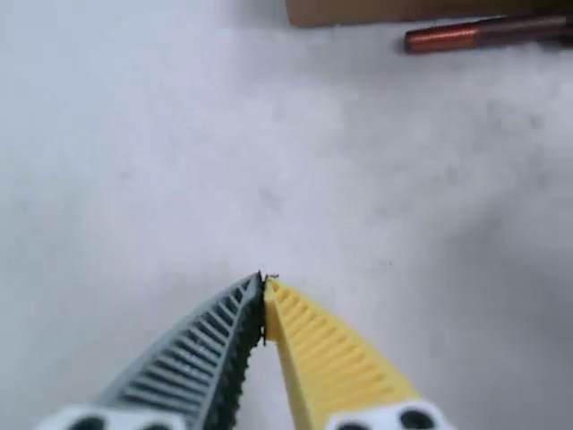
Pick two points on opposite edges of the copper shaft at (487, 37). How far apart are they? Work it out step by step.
Physical size ≈ 1.4 cm
Endpoints: (486, 19), (488, 47)
Apparent size = √((488 - 486)² + (47 - 19)²) = 28 px
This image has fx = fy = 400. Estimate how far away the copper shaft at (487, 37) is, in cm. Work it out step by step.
Depth = focal length × physical size / apparent size = 400 × 1.4 / 28 = 20.0 cm
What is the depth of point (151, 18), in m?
0.28
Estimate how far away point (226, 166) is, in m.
0.23
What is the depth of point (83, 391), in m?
0.20
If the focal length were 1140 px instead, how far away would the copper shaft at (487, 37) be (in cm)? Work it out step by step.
Depth = focal length × physical size / apparent size = 1140 × 1.4 / 28 = 57.0 cm
